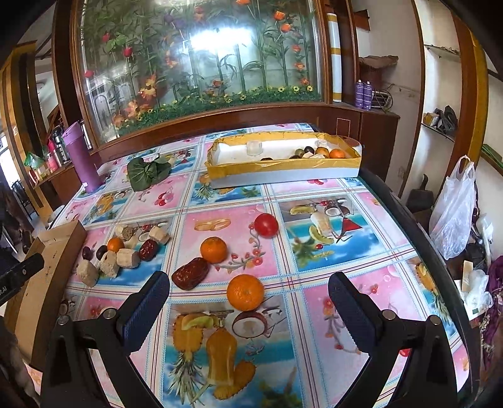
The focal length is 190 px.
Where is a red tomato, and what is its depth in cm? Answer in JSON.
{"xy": [266, 224], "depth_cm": 23.8}
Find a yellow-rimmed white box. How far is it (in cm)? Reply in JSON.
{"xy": [283, 173], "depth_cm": 32.7}
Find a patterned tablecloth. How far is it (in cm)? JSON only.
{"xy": [345, 251], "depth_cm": 21.7}
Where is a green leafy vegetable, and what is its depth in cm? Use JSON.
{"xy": [147, 171], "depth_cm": 40.1}
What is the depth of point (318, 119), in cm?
121.3
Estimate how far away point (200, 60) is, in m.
0.944
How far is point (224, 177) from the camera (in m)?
0.329
